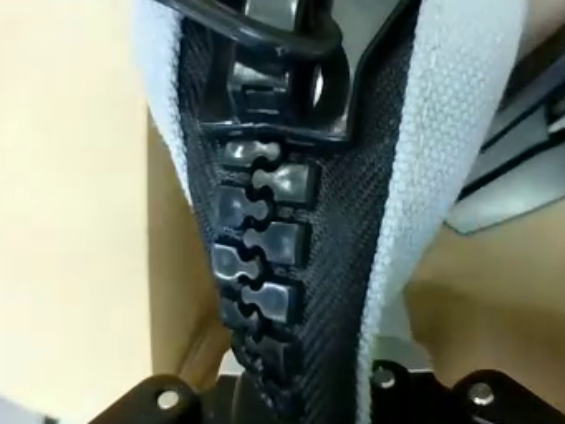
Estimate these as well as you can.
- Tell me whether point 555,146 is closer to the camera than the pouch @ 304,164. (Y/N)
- N.
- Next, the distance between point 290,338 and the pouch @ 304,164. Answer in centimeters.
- 2.3 centimeters
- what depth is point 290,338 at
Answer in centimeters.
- Somewhere near 8.0 centimeters.
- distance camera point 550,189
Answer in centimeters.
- 19.9 centimeters from the camera.
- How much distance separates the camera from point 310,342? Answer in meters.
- About 0.080 meters.
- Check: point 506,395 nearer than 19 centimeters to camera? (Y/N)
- Y.
